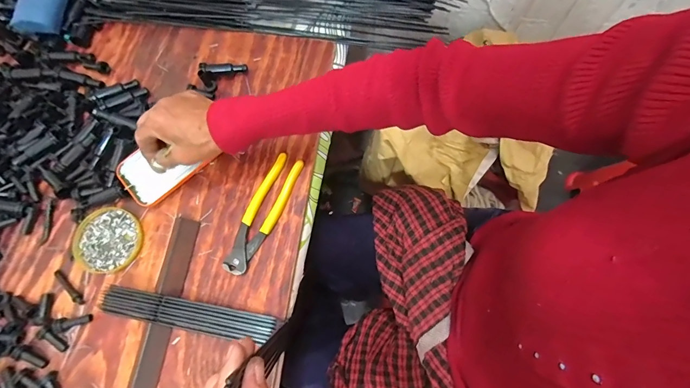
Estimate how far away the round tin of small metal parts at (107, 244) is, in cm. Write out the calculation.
Edges: (72, 241), (142, 241)
Physical size across the line of sight ≈ 9.3 cm
Size in pixels = 142 − 72 = 70 px
Focal length ≈ 340 px
Depth = focal length × physical size ÷ size in pixels = 340 × 9.3 ÷ 70 = 45.2 cm
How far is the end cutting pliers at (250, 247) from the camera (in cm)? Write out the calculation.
Edges: (297, 160), (235, 275)
Physical size across the line of sight ≈ 17.1 cm
Size in pixels = √((297 − 235)² + (275 − 160)²) = 131 px
Depth = focal length × physical size ÷ size in pixels = 340 × 17.1 ÷ 131 = 44.4 cm
